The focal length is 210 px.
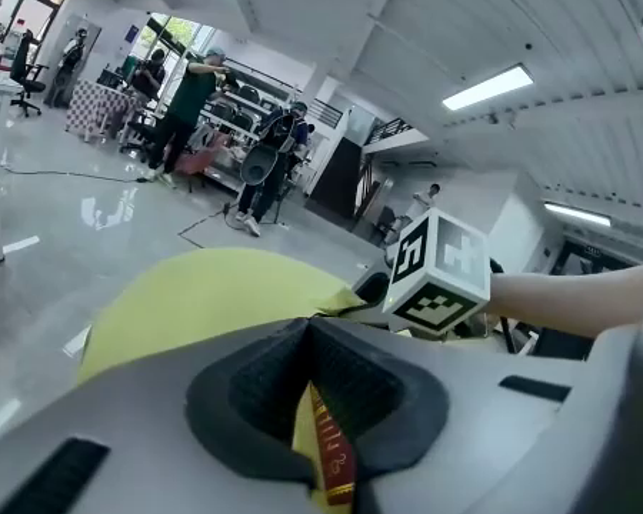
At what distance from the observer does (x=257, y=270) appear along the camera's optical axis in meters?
0.402

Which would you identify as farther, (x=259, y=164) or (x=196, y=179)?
(x=196, y=179)

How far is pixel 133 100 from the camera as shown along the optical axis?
188.1 centimetres

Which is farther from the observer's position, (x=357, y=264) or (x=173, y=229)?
(x=357, y=264)

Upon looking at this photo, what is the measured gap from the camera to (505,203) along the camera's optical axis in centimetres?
297.9

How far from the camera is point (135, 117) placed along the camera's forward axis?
2.104 metres

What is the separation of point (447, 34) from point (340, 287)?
2.606 meters

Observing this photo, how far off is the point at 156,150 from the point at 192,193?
676mm

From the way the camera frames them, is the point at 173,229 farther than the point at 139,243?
Yes

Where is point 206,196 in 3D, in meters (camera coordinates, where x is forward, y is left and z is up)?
(2.486, 1.500, 0.754)

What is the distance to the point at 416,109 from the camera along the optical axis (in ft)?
10.101

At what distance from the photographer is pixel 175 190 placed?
6.852ft

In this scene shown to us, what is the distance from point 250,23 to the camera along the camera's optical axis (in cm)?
205.9

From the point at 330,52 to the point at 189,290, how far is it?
3.955m

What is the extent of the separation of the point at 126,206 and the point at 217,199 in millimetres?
1351

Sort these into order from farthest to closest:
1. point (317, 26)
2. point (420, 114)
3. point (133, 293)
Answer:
1. point (420, 114)
2. point (317, 26)
3. point (133, 293)

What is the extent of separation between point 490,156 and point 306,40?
12.311 ft

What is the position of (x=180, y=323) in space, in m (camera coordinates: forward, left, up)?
(0.216, 0.155, -0.081)

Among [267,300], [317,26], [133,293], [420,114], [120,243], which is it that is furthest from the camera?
[420,114]

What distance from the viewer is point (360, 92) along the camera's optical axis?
2.996 m

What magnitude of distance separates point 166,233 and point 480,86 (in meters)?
3.054

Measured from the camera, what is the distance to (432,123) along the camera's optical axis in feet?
10.446

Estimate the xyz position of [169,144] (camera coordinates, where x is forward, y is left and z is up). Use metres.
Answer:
(1.944, 1.799, 1.262)
